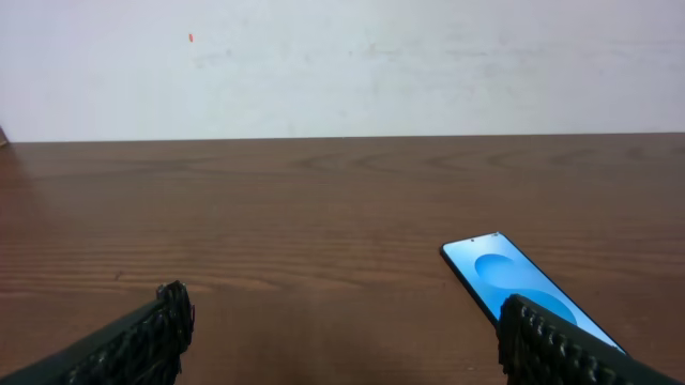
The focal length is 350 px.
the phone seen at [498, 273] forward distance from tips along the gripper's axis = 19 cm
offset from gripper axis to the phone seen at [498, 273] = Right: 14 cm and down: 14 cm
